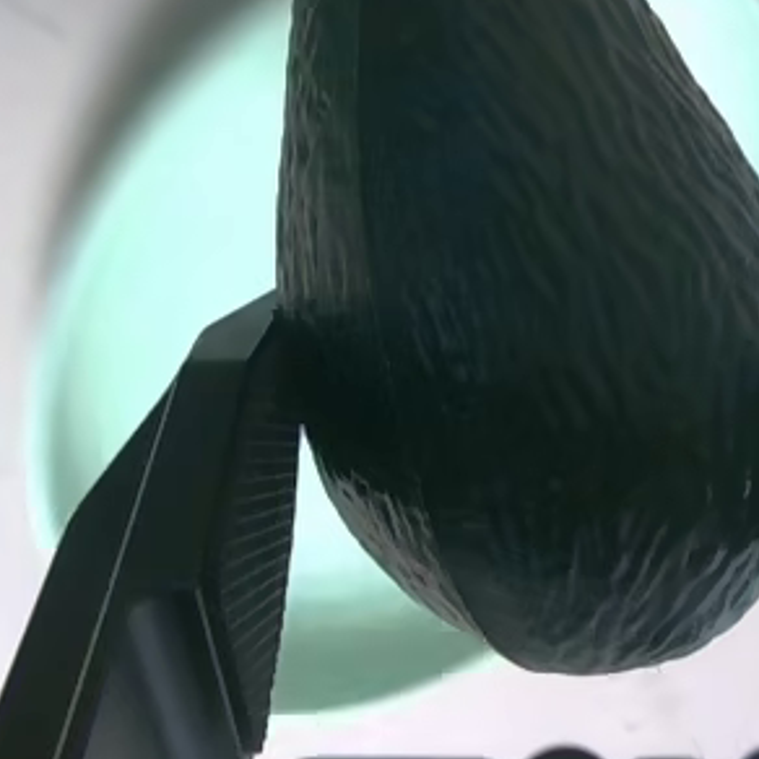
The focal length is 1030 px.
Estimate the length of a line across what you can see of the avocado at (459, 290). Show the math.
Physical size ≈ 5.0 cm
Opposite edges: (295, 389), (725, 130)
Size in the image = √((725 − 295)² + (389 − 130)²) = 502 px
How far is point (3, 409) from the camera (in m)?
0.18
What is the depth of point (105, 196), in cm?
17.0
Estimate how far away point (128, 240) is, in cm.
17.6
